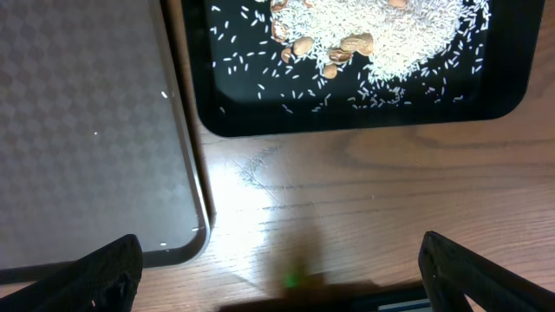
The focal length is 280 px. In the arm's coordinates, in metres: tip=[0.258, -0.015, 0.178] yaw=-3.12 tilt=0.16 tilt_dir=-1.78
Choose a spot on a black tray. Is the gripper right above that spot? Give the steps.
Black tray: pixel (492, 89)
Where the gripper would land: (268, 137)
Error right in the image ≈ 0.207 m
Error up in the image ≈ 0.050 m
Image right, in the arm's axes = (cos(yaw), sin(yaw)) = (cos(-3.12), sin(-3.12)) = (-1.000, -0.022)
Image up, in the arm's axes = (-sin(yaw), cos(yaw)) = (0.022, -1.000)
Move = error right * image right + error up * image up = 0.207 * (-1.000, -0.022) + 0.050 * (0.022, -1.000) = (-0.206, -0.055) m
New position = tip + move = (0.258, -0.015) + (-0.206, -0.055) = (0.052, -0.070) m
Length of the move = sqrt((-0.206)^2 + (-0.055)^2) = 0.213 m
Lined up (within 0.02 m)? 0.213 >= 0.02, so no
